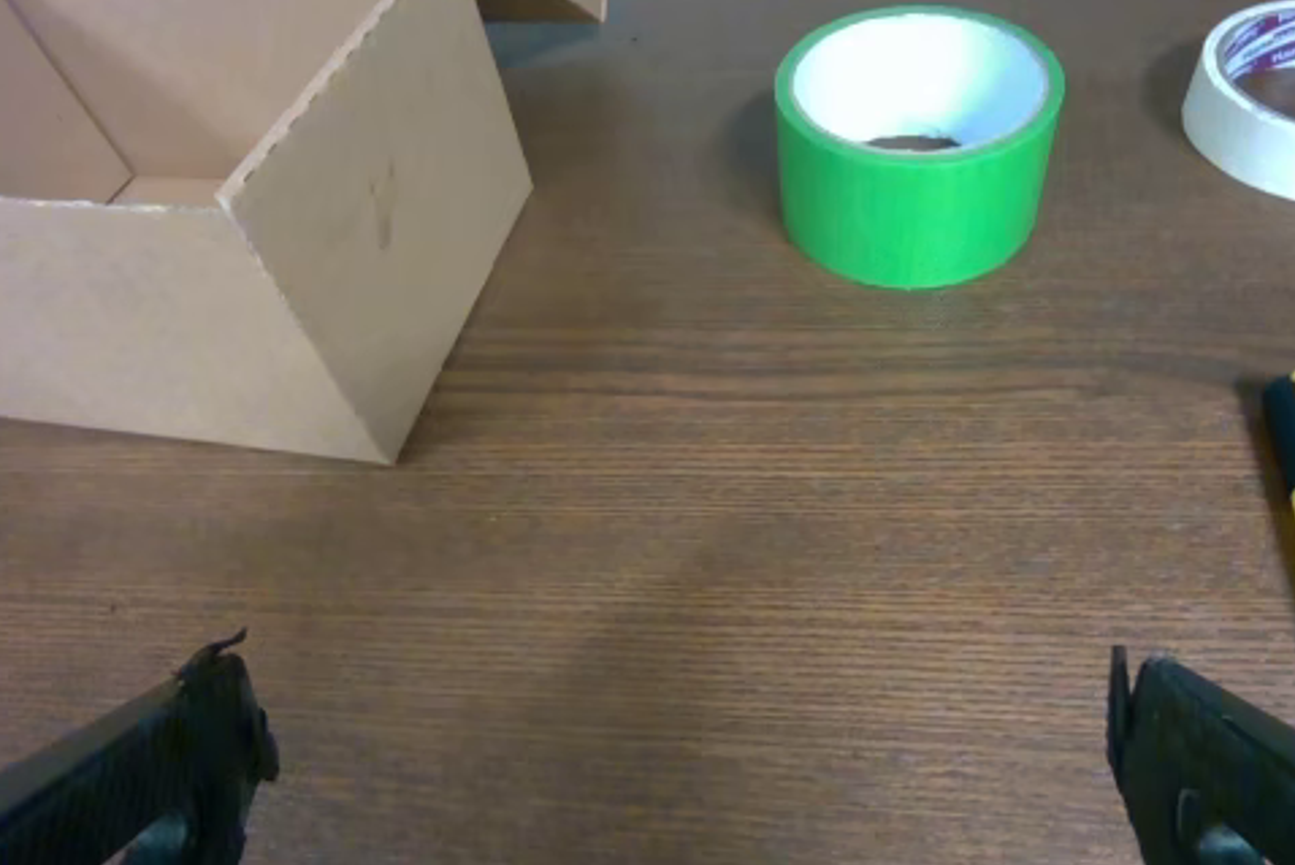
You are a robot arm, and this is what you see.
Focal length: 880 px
Estimate the green tape roll at 908,74's real width, not how big it looks in the image. In metres, please. Tell me briefly. About 0.082m.
How far from the camera would you say the green tape roll at 908,74 is (metres)? Tell me briefly. Maybe 0.318m.
